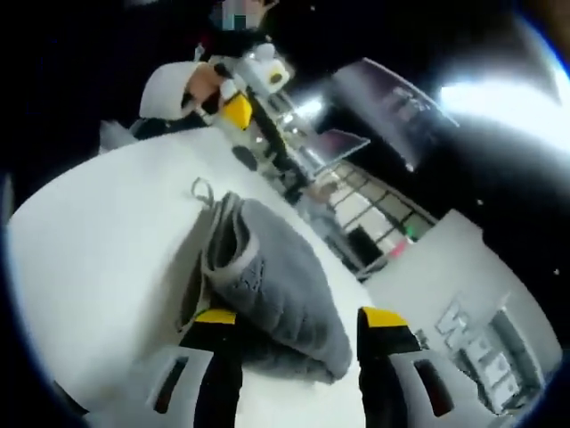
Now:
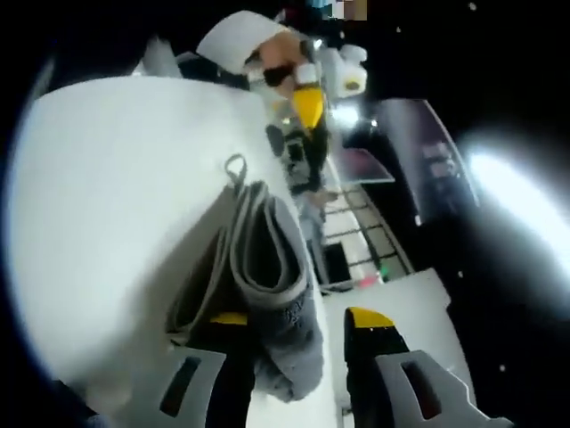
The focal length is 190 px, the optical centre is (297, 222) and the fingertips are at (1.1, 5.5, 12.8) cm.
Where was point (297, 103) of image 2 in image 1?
[231, 116]
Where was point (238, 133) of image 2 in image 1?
[202, 165]
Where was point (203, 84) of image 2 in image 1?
[157, 138]
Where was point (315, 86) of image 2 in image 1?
[237, 94]
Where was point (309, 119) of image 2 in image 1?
[243, 124]
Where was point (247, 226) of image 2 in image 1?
[218, 230]
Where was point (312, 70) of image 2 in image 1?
[231, 84]
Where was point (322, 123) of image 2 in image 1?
[270, 122]
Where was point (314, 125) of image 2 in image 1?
[247, 125]
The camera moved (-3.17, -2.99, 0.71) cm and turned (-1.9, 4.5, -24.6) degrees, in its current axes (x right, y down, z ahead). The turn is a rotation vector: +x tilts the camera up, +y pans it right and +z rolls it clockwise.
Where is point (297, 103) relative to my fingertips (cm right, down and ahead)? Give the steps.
Same point in image 1: (231, 116)
Lens distortion: too large to triangulate
Estimated depth ≈ 16.0 cm
Right of the camera ≈ 0.1 cm
Down from the camera ≈ -11.6 cm
From the fingertips = (right, down, depth) - fingertips = (0.1, -11.6, 16.0) - (1.1, 5.5, 12.8) = (-1.0, -17.1, 3.2) cm
Would closing now pinch that exact spot? no
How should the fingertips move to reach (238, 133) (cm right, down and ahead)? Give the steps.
Same point in image 1: (202, 165)
Lens distortion: too large to triangulate
Estimated depth ≈ 24.4 cm
Right of the camera ≈ -8.6 cm
Down from the camera ≈ -12.9 cm
From the fingertips = (right, down, depth) - fingertips = (-8.6, -12.9, 24.4) - (1.1, 5.5, 12.8) = (-9.7, -18.4, 11.6) cm
Would closing now pinch that exact spot? no
